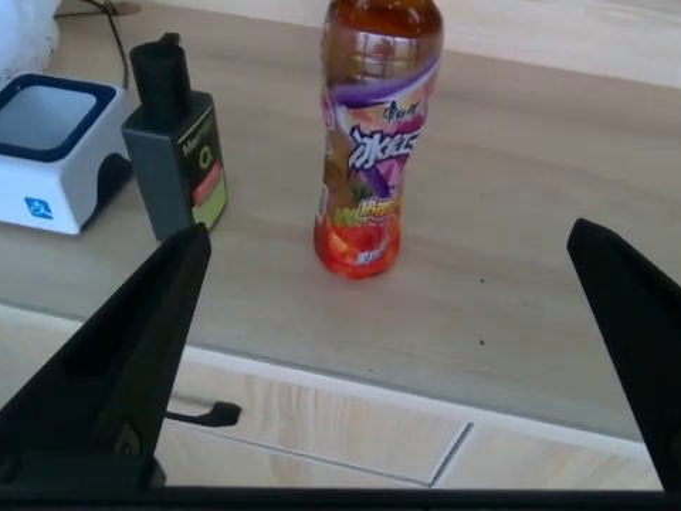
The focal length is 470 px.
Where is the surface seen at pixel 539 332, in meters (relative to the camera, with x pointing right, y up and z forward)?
(0.143, -0.056, 0.327)

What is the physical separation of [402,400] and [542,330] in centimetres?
11.7

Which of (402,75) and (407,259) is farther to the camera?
(407,259)

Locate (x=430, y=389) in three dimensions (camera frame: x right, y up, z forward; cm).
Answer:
(5.8, -8.7, 29.6)

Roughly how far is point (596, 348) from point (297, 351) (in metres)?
0.21

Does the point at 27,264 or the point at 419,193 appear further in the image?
the point at 419,193

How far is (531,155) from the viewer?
1.522 feet

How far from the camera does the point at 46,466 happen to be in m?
0.06

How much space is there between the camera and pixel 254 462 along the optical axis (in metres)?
0.45

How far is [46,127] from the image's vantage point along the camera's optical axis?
35.6 cm

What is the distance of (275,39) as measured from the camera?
60.8cm

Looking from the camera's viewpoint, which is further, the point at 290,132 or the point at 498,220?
the point at 290,132

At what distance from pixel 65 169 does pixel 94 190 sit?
1.40 inches

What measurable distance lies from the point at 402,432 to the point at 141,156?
257 millimetres

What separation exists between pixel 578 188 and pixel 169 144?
0.36 meters

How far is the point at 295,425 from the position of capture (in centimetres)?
35.5

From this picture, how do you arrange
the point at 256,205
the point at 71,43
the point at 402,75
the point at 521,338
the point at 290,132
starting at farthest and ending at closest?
the point at 71,43
the point at 290,132
the point at 256,205
the point at 521,338
the point at 402,75

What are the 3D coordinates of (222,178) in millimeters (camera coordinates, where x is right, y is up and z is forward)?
(-92, 60, 363)

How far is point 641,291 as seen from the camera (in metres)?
0.09

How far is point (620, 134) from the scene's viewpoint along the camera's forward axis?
0.50m

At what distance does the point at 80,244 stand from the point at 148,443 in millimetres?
326

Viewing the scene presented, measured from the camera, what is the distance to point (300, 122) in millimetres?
484

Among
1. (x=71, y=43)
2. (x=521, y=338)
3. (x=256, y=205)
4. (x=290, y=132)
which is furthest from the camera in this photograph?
(x=71, y=43)
